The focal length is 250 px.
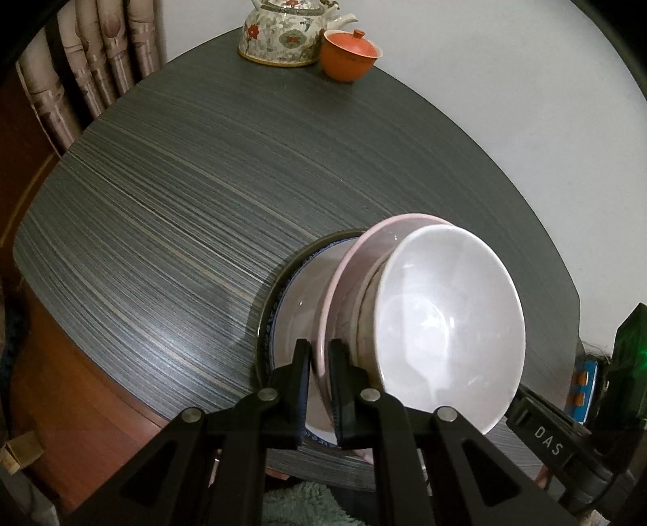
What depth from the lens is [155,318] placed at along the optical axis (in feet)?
0.58

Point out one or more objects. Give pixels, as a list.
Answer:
- pink plate (344, 279)

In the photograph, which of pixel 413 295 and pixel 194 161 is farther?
pixel 194 161

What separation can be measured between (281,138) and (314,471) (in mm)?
342

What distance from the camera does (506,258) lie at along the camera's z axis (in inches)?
12.24

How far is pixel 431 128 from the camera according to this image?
31.3 cm

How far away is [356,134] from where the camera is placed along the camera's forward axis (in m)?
0.27

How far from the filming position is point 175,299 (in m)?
0.19

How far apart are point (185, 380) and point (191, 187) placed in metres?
0.17

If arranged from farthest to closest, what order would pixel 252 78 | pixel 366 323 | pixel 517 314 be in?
pixel 252 78 → pixel 517 314 → pixel 366 323

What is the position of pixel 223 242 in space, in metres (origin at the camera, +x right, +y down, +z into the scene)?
(-0.085, -0.032, 0.205)

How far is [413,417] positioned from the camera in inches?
2.72

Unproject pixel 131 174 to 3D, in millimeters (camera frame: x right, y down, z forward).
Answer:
(-196, -108, 186)

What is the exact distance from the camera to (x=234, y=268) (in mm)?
205

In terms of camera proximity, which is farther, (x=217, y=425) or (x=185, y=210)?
(x=185, y=210)

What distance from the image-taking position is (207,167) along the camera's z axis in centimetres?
21.1

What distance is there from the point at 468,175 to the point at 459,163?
2.4 centimetres

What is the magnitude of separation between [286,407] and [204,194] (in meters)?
0.20
